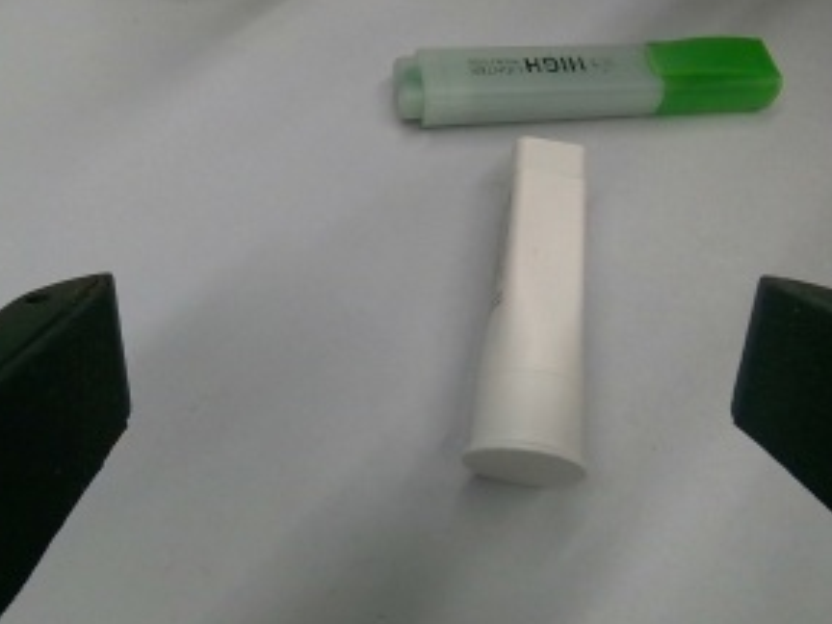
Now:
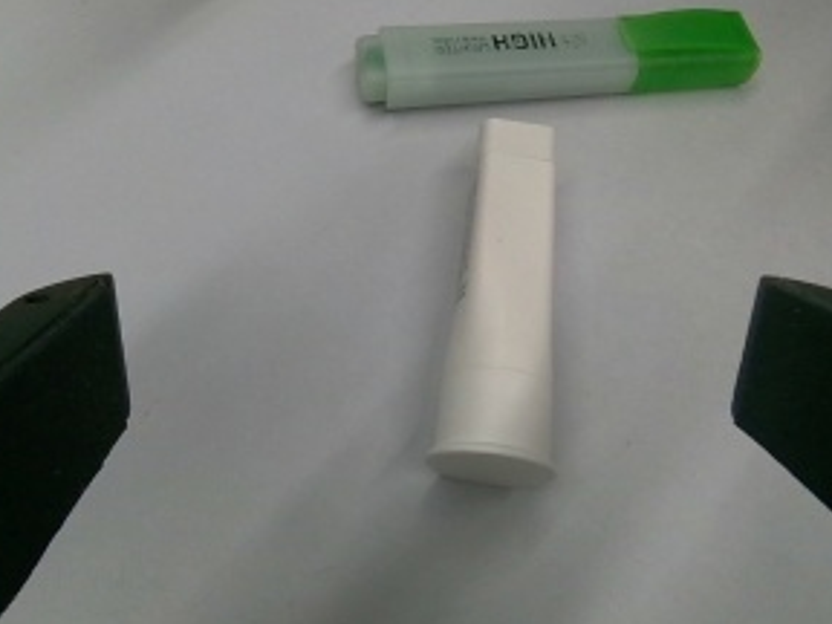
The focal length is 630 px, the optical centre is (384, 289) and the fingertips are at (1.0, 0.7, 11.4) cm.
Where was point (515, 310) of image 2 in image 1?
[549, 317]
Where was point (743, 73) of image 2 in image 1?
[765, 98]
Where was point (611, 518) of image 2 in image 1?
[637, 518]
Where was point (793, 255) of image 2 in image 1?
[811, 273]
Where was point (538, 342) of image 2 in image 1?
[571, 347]
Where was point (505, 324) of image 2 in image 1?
[539, 330]
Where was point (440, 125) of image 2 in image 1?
[475, 143]
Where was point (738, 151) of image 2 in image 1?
[759, 172]
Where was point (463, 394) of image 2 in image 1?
[498, 395]
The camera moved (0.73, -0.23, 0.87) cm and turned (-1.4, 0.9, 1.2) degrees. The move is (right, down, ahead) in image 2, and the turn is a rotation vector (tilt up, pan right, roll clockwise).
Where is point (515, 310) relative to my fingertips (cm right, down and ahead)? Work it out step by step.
In image 1: (549, 317)
Lens distortion: small
With the camera's turn undone = (549, 317) rotated by (1.4, -0.9, -1.2) degrees = (539, 298)
Disparity in x = 539 − 515 = 24 px
Pixels from centre = 539 − 384 = 155 px
Depth = (focal length × move right − pixels from centre × move ahead) ÷ disparity = (630 × 0.73 − 155 × 0.87) ÷ 24 = (459.9 − 134.85) ÷ 24 = 325.05 ÷ 24 = 13.5 cm
Right of the camera = (x − centre x) × depth ÷ focal length = (515 − 384) × 13.5 ÷ 630 = 2.8 cm
Down from the camera = (y − centre y) × depth ÷ focal length = (310 − 289) × 13.5 ÷ 630 = 0.5 cm
From the fingertips = (right, down, depth) − fingertips = (2.8, 0.5, 13.5) − (1.0, 0.7, 11.4) = (1.8, -0.2, 2.1) cm
Is that point where the fingertips would close? no
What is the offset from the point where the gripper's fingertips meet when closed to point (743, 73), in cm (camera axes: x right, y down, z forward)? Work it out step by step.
In image 1: (765, 98)
Lens distortion: small
With the camera's turn undone = (765, 98) rotated by (1.4, -0.9, -1.2) degrees = (750, 75)
Disparity in x = 750 − 743 = 7 px, too small to triangulate
Depth by eye ≈ 19.2 cm
Right of the camera ≈ 11.1 cm
Down from the camera ≈ -6.7 cm
From the fingertips = (right, down, depth) − fingertips = (11.1, -6.7, 19.2) − (1.0, 0.7, 11.4) = (10.1, -7.4, 7.8) cm
Is that point where the fingertips would close? no
